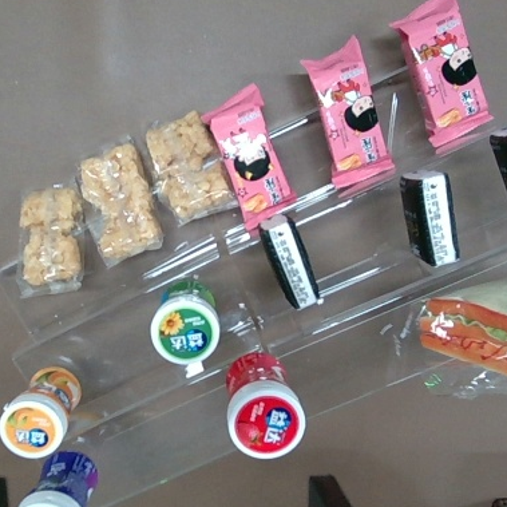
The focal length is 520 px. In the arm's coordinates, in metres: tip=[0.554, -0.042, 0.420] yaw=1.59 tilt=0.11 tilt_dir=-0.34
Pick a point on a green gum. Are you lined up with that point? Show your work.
Green gum: pixel (186, 328)
Going straight down, the gripper lands at: (203, 263)
Gap right in the image ≈ -0.010 m
Gap up in the image ≈ -0.028 m
Image right, in the arm's axes = (cos(yaw), sin(yaw)) = (cos(1.59), sin(1.59)) = (-0.019, 1.000)
Image up, in the arm's axes = (-sin(yaw), cos(yaw)) = (-1.000, -0.019)
Move = gap right × image right + gap up × image up = -0.010 × (-0.019, 1.000) + (-0.028) × (-1.000, -0.019) = (0.028, -0.009) m
Target = tip + move = (0.554, -0.042) + (0.028, -0.009) = (0.582, -0.051) m
Distance to move = √(0.028² + (-0.009)²) = 0.029 m
Lined up (within 0.02 m)? 0.029 ≥ 0.02, so no
